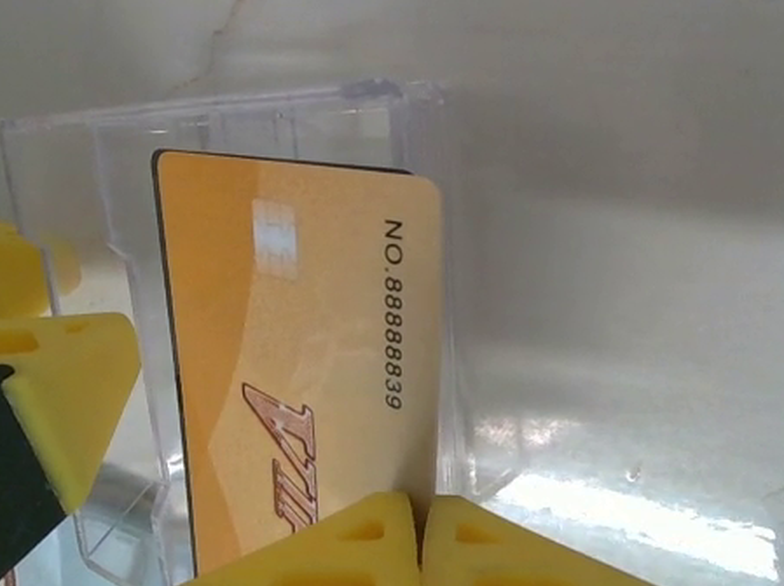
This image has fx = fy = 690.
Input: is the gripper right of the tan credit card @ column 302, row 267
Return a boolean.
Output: True
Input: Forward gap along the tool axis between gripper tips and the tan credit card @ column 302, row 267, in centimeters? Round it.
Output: Approx. 2 centimeters.
